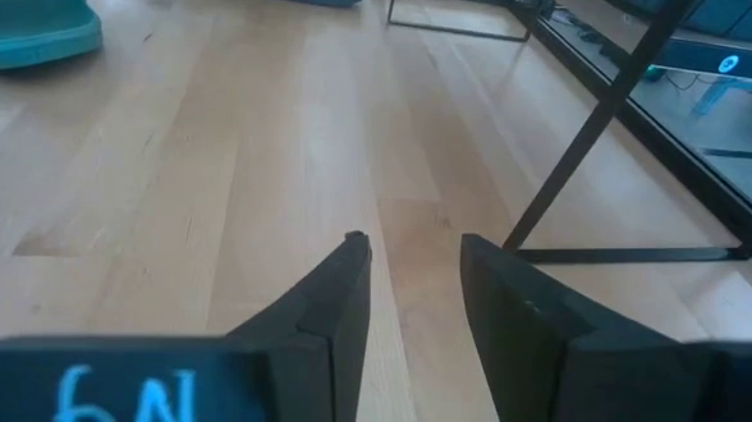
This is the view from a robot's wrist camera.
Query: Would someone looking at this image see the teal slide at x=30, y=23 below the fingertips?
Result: no
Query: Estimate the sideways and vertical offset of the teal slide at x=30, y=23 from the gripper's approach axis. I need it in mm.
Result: left: 266 millimeters and up: 66 millimeters
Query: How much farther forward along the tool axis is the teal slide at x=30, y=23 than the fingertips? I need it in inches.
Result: 9.1 inches
